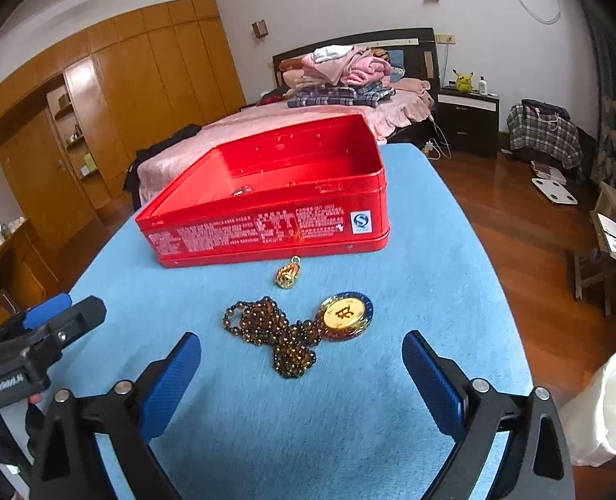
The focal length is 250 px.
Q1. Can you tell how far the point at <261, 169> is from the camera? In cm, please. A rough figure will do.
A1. 40

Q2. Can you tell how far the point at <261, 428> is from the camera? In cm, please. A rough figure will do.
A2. 11

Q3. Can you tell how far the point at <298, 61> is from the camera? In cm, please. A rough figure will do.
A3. 152

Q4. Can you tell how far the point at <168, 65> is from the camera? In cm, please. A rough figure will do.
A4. 223

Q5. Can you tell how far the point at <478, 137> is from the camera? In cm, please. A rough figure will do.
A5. 139

